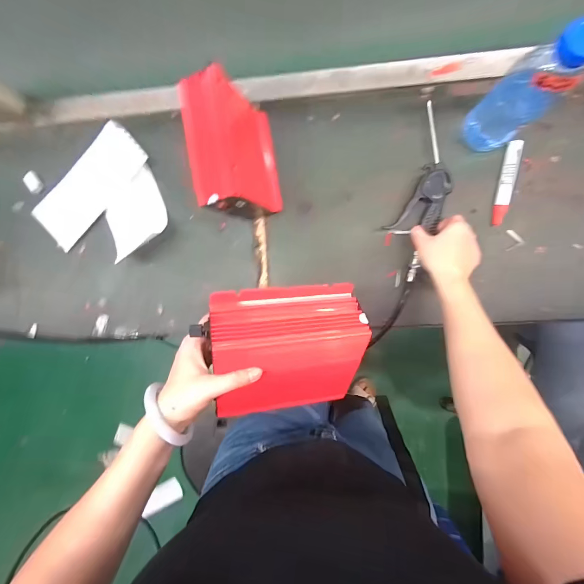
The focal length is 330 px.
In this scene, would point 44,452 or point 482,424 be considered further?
point 44,452

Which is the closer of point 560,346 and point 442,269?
point 442,269

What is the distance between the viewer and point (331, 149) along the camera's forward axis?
0.548 metres

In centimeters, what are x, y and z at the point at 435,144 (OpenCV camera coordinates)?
(22.7, -23.2, 51.3)

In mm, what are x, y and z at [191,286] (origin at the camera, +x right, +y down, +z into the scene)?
(-180, -10, 583)

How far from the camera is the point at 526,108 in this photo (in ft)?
1.436

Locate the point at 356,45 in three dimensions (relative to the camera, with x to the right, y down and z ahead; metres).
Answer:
(0.202, -0.775, 1.025)

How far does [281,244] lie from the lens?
56.5cm

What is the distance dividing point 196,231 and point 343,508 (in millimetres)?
462

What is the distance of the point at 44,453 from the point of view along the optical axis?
1.314m

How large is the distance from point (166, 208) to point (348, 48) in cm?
86.7

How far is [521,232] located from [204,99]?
513 mm

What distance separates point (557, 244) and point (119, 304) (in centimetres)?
74.1

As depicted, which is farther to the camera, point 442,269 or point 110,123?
point 110,123

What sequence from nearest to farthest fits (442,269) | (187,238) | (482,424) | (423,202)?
(482,424), (442,269), (423,202), (187,238)

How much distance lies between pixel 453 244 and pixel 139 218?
0.505 meters

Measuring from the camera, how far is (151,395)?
1.128 feet

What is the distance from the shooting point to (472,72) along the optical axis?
0.500m

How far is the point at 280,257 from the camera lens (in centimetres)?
56.8

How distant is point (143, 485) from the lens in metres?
0.332

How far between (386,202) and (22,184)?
0.630 metres

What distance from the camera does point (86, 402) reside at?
1.338 metres

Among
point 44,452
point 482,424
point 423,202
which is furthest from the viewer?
point 44,452
